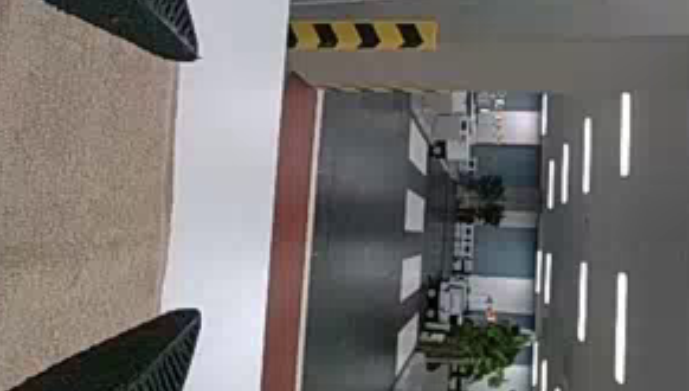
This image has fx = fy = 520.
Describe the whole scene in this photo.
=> The picture is turned on its side and shows a large indoor space with a dark grey floor, leafy plants and rows of lights on the ceiling. A beige speckled surface and a plain white strip fill the left part, with two black ribbed gripper fingers at the edge. A red strip runs beside the dark floor, and there is a yellow and black striped marking near the top.
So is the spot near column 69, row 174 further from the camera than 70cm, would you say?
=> nope
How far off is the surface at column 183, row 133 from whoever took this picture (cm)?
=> Close to 43.1cm.
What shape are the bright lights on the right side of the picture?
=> They are long, thin, straight bars.
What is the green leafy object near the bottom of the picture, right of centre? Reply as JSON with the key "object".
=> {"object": "plant"}
